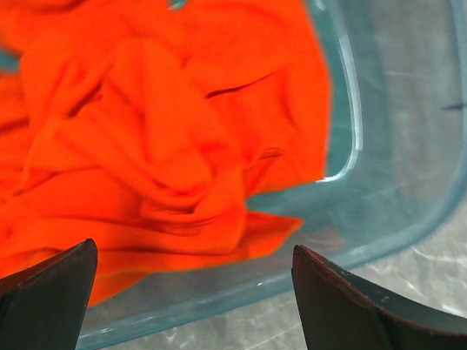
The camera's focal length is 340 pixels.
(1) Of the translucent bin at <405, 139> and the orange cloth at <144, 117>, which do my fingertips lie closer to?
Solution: the orange cloth
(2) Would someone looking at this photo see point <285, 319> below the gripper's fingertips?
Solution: yes
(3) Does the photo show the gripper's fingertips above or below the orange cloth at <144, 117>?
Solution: below
